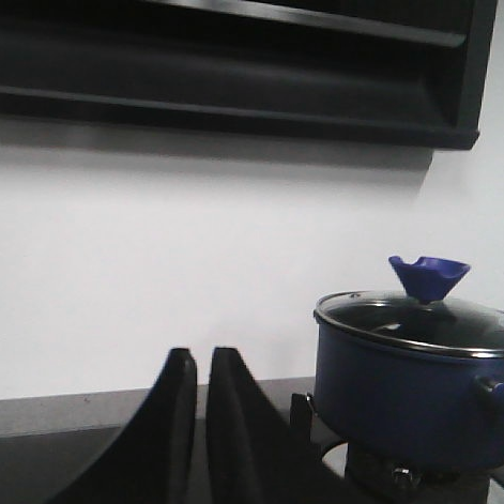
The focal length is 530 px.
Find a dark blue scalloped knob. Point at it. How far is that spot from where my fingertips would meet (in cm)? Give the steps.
Where the fingertips would meet: at (202, 385), depth ≈ 11.6 cm
Dark blue scalloped knob: at (428, 278), depth ≈ 41.8 cm
Ahead = object depth - fingertip depth = 41.8 - 11.6 = 30.2 cm
Right of the fingertips ≈ 17.7 cm
Down from the fingertips ≈ 0.1 cm
Straight-line distance = sqrt(ahead^2 + right^2 + down^2) = sqrt(30.2^2 + 17.7^2 + 0.1^2) = 35.0 cm
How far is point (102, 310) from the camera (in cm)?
61.6
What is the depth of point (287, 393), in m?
0.651
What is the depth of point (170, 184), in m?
0.621
